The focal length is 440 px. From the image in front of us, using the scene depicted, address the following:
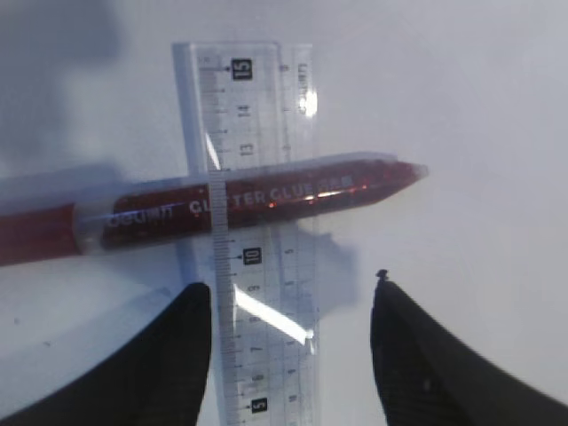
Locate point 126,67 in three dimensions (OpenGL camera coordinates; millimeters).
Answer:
(-42, 35, -116)

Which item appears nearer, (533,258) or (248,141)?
(248,141)

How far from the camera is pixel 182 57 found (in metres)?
0.12

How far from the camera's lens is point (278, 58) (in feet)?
0.38

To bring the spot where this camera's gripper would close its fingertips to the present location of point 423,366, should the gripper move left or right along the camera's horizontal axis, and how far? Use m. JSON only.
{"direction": "right", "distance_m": 0.024}

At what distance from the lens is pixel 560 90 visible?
14.4cm

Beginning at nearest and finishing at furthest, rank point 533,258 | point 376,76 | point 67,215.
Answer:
1. point 67,215
2. point 376,76
3. point 533,258

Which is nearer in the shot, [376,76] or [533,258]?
[376,76]

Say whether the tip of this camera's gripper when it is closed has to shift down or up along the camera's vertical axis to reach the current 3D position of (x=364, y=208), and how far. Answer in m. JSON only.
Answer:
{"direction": "up", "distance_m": 0.029}

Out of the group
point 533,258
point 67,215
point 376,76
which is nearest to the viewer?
point 67,215

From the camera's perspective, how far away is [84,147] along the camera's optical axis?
117 millimetres

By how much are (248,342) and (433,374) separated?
67 mm

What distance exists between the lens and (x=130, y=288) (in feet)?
0.42

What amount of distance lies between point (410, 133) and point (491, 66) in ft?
0.11

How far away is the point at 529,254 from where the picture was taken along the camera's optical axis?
0.504 ft

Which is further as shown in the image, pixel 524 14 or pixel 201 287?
pixel 524 14

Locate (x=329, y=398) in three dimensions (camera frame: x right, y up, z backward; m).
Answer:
(0.015, -0.067, -0.147)

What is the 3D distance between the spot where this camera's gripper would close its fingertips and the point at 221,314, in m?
0.02

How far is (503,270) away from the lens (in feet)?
0.50

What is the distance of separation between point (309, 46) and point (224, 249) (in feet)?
0.20

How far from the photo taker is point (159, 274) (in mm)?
128

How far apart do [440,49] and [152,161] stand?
0.301 ft

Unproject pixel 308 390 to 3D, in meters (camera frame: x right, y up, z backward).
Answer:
(0.008, -0.062, -0.141)

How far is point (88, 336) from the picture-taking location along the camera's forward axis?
12.6 centimetres

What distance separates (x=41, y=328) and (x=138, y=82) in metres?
0.07

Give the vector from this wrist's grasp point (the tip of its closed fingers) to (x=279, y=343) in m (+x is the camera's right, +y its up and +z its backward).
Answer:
(-0.004, -0.012, -0.013)
